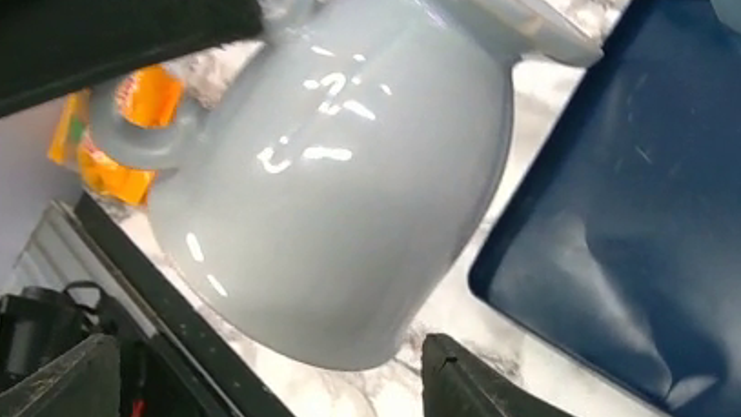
how much further forward from the gripper tips to the tray at (683, 239)
Use centimeters.
About 15.6 centimeters
The gripper must shift which way to line up with the tray at (683, 239), left or right?
Right
